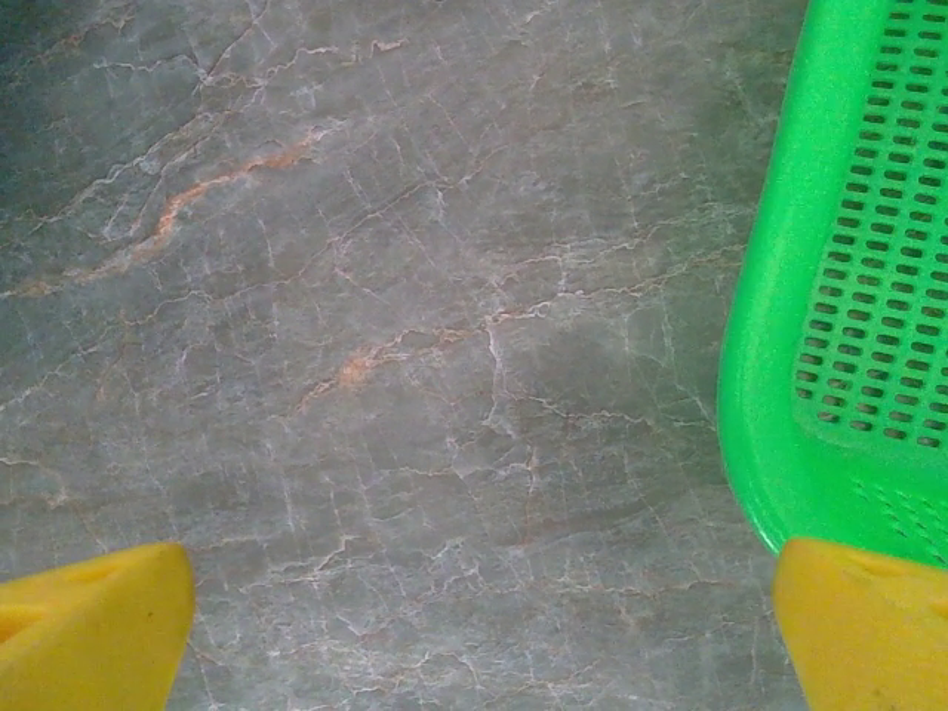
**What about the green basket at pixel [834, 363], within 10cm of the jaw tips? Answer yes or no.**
No

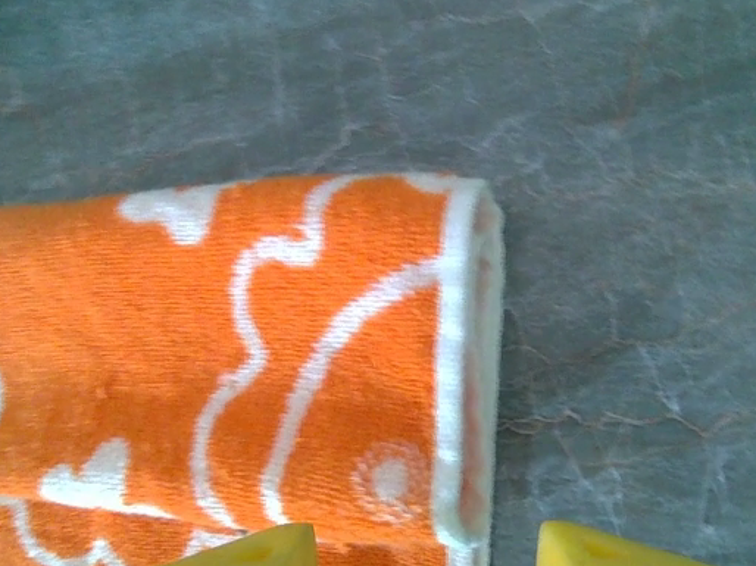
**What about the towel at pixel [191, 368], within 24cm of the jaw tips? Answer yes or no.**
Yes

